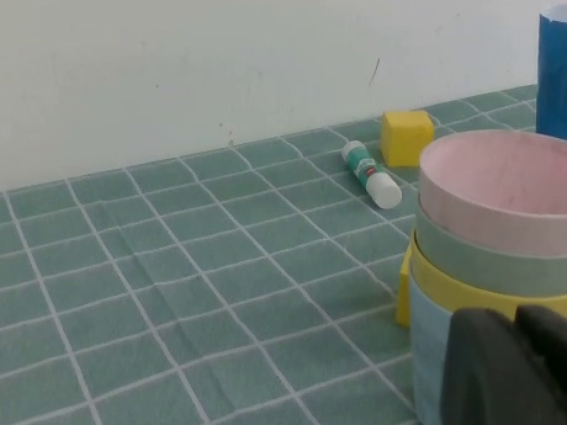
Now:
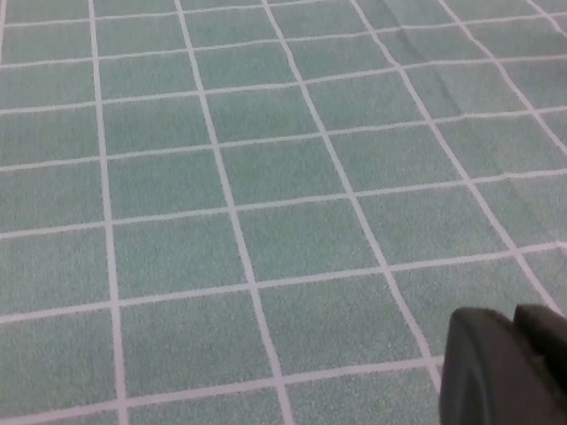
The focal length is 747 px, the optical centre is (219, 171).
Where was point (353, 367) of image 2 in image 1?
out of view
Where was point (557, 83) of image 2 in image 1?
[311, 358]
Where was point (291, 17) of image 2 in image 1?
[79, 325]
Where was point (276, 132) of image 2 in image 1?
out of view
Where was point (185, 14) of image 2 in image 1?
out of view
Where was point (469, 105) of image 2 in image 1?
[240, 398]
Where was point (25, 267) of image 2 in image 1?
out of view
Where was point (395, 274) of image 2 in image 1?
out of view
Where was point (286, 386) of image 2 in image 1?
out of view
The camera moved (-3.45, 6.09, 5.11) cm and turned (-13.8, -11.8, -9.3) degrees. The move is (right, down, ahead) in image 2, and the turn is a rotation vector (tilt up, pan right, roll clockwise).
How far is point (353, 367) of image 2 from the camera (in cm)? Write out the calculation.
Match in image 1: out of view, so can't triangulate
Estimated depth ≈ 24.3 cm
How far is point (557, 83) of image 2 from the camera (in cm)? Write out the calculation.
Match in image 1: (311, 358)
Lens distortion: small
With the camera's turn undone = (311, 358) rotated by (13.8, 11.8, 9.3) degrees = (450, 204)
Shift in y = 204 - 83 = 121 px
Pixels from centre = 204 - 171 = 33 px
Depth = (focal length · move down - pixels from centre · move ahead) / shift = (747 · 6.09 - 33 · 5.11) / 121 = (4549.23 - 168.63) / 121 = 4380.6 / 121 = 36.2 cm
